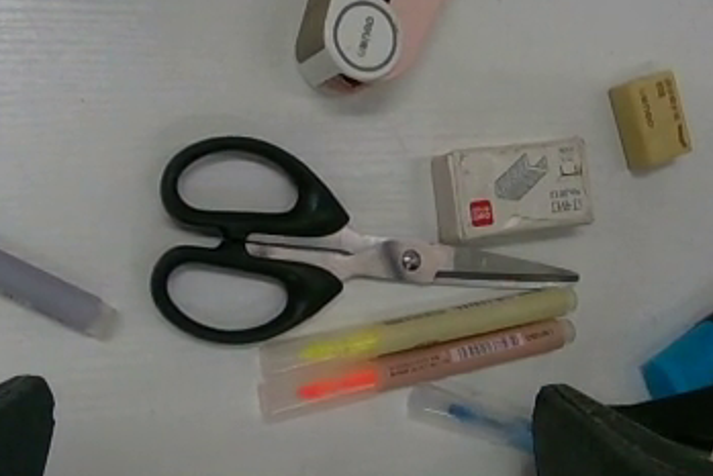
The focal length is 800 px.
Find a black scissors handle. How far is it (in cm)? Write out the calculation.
Pixel: (317, 215)
Edge pixels: (241, 343), (260, 142)
Span in the image = √((260 - 241)² + (343 - 142)²) = 202 px
Physical span ≈ 6.3 cm
Depth = focal length · physical span / span in the image = 800 · 6.3 / 202 = 25.0 cm
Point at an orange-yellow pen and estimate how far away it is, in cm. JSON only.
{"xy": [313, 389], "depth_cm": 26.2}
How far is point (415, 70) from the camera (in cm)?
27.3
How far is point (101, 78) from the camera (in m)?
0.238
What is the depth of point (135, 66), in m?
0.242
